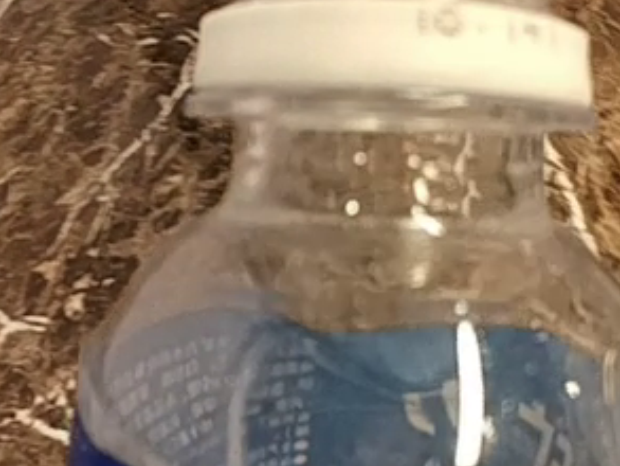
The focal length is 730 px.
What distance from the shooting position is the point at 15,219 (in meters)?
0.429

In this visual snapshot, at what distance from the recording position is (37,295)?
15.21 inches

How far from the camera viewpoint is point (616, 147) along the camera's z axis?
0.359 meters

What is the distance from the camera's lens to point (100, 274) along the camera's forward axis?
385 mm

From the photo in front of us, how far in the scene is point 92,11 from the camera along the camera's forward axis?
0.560 m

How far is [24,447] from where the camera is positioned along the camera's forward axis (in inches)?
12.97

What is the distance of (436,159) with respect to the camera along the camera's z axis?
7.8 cm

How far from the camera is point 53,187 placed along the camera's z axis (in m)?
0.438
